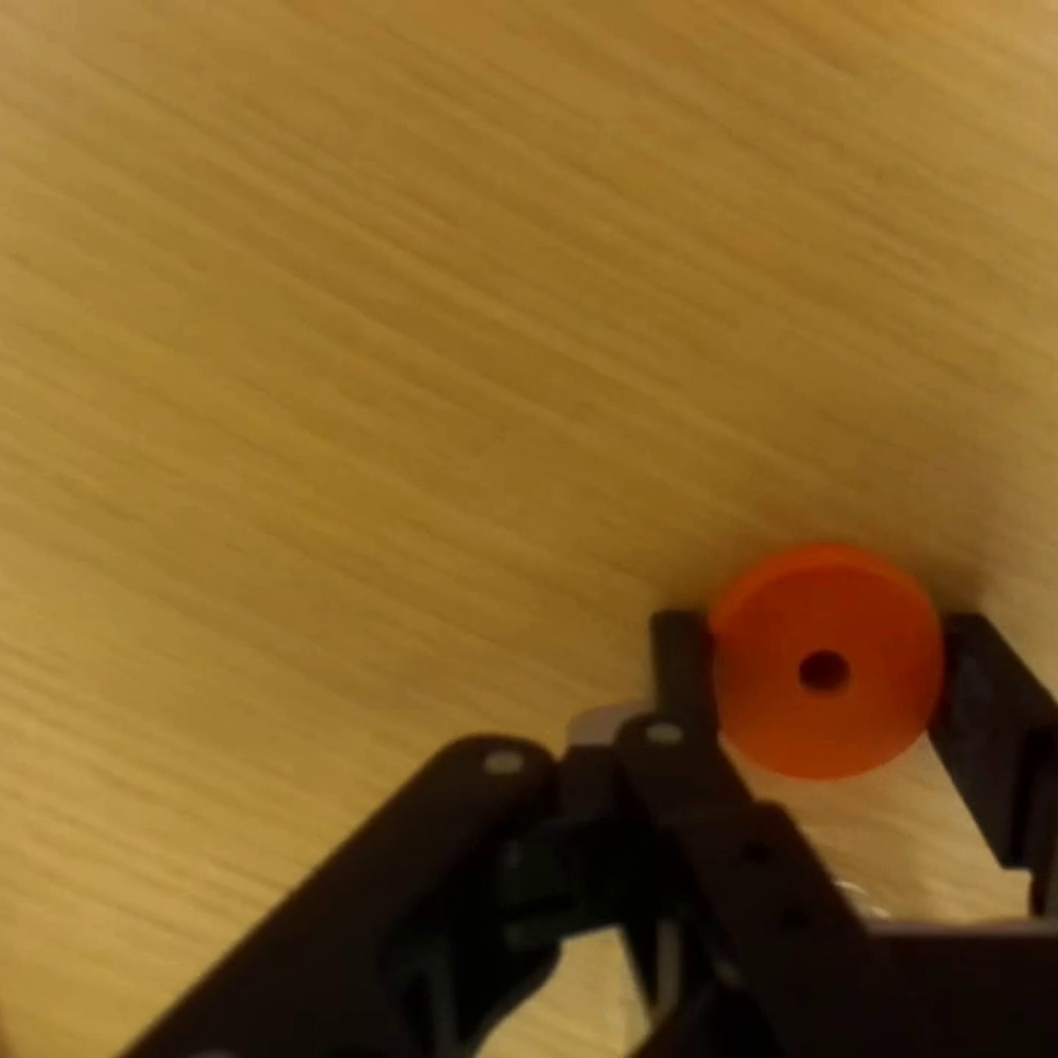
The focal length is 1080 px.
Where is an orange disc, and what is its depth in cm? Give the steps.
Position in the image: (822, 619)
Endpoints: (821, 544), (835, 778)
Size in pixels = √((835 − 821)² + (778 − 544)²) = 234 px
Actual size ≈ 3.6 cm
Distance from the camera = focal length × actual size / size in pixels = 1080 × 3.6 / 234 = 16.6 cm
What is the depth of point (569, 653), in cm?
16.9
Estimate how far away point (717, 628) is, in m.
0.16
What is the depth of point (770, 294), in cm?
15.2
